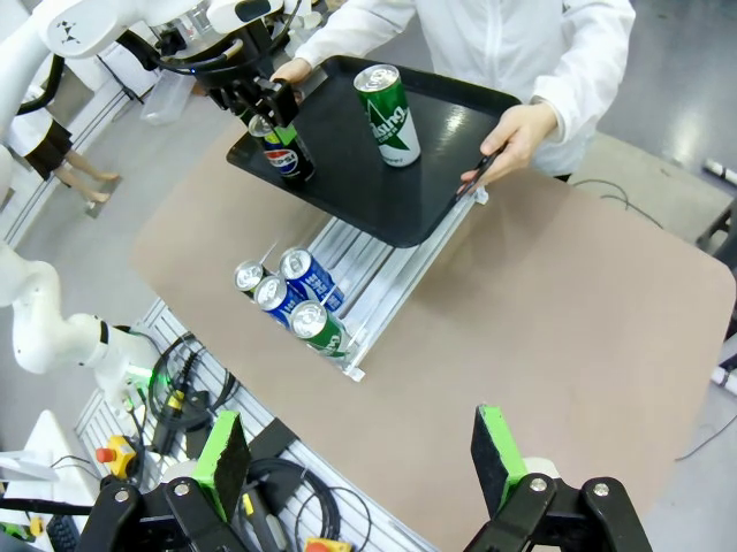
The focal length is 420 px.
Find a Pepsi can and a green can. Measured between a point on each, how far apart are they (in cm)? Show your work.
Pepsi can: at (285, 150), depth ≈ 50.5 cm
Green can: at (316, 327), depth ≈ 52.4 cm
Offset in the image plane ≈ 22.7 cm
Depth offset = 52.4 - 50.5 = 1.9 cm
Total distance = √(offset in the image plane² + depth offset²) = √(22.7² + 1.9²) = 22.8 cm
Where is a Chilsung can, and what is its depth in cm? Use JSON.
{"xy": [377, 83], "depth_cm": 45.7}
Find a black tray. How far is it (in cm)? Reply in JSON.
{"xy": [397, 206], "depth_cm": 52.6}
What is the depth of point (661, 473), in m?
0.432
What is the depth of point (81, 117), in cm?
321.4
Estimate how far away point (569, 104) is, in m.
0.468
